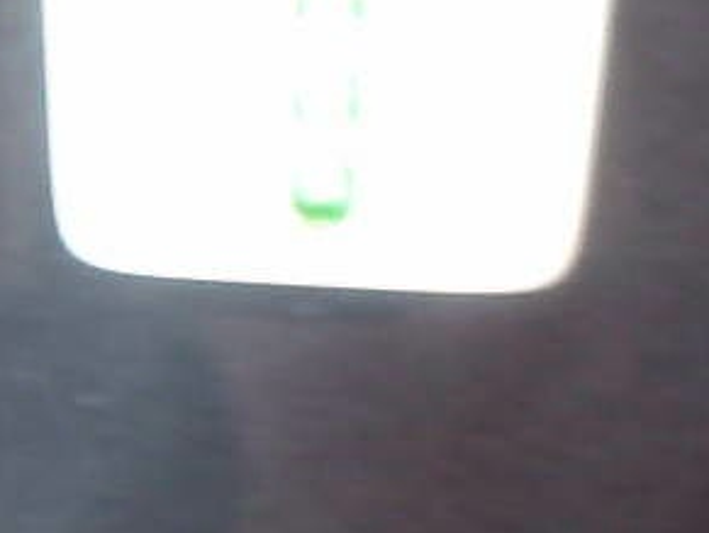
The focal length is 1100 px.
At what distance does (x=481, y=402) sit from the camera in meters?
0.10

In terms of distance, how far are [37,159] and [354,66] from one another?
0.03 metres

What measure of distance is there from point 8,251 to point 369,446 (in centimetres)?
3.6

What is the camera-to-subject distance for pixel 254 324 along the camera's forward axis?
95 mm

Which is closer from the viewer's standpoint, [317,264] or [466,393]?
[317,264]

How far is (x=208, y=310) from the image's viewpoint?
95 millimetres

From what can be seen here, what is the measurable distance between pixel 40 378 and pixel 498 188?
0.153 ft

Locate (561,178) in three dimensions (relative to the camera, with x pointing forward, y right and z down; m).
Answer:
(0.072, 0.013, -0.006)

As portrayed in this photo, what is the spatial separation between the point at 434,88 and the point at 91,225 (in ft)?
0.08

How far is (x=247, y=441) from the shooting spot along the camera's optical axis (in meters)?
0.10

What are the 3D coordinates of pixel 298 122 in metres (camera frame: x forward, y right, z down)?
(0.070, -0.004, -0.009)

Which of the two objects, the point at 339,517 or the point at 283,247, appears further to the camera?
the point at 339,517

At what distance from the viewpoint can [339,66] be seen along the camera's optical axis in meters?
0.07

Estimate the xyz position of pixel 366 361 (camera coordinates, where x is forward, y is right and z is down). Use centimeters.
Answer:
(9.6, 0.1, 0.8)

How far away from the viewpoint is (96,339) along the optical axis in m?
0.10

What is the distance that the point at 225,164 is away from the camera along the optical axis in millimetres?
70

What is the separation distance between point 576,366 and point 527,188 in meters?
0.03

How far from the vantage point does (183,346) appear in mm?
95

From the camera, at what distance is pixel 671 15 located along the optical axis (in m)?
0.09

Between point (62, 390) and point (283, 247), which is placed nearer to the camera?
point (283, 247)
